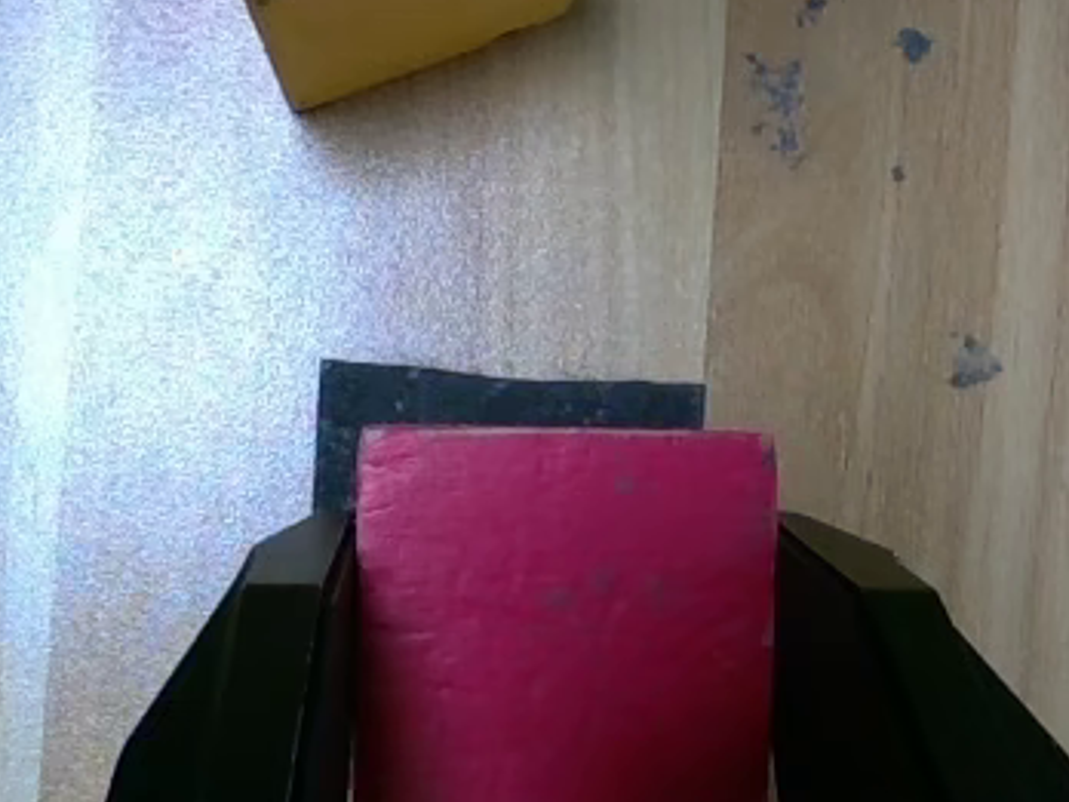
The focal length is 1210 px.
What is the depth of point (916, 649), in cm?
9.8
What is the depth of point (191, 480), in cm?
16.0
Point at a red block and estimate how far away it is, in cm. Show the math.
Position in the image: (566, 588)
Edges: (364, 633), (772, 641)
Apparent size = √((772 − 364)² + (641 − 633)²) = 408 px
True size ≈ 4.0 cm
Distance from the camera = focal length × true size / apparent size = 1210 × 4.0 / 408 = 11.9 cm
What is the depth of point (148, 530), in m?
0.160
